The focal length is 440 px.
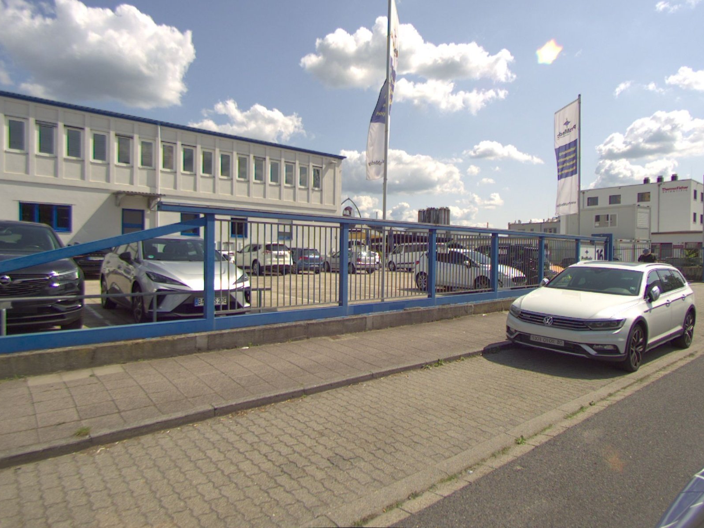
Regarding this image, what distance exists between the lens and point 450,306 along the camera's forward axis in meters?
9.35

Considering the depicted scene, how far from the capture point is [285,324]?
674cm

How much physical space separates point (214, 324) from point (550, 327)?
191 inches

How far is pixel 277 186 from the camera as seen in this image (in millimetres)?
27613

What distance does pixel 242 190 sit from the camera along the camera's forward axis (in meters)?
26.2

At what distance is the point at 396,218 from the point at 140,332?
5.00 metres

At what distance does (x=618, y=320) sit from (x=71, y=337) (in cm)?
697

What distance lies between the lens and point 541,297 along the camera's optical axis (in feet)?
22.3

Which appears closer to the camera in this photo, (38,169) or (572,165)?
(572,165)

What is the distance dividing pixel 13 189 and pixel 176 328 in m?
18.9

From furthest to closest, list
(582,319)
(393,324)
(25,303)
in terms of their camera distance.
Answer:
(393,324)
(582,319)
(25,303)

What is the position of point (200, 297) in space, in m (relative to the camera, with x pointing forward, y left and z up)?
(6.47, 2.23, -0.48)

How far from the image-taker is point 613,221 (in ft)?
117

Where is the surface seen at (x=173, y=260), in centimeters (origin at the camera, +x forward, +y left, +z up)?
(740, 300, 6)

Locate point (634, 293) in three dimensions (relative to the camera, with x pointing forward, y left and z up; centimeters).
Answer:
(644, -420, -42)

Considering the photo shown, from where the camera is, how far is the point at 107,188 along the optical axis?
21.7m

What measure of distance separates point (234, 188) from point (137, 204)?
5.36 meters

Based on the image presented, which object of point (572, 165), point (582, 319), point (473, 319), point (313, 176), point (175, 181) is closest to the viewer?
point (582, 319)

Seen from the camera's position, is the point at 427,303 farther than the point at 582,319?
Yes

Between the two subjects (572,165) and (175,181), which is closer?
(572,165)

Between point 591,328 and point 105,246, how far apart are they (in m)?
6.42

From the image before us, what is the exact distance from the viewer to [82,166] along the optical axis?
21080 mm

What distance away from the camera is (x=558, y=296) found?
6.72 meters
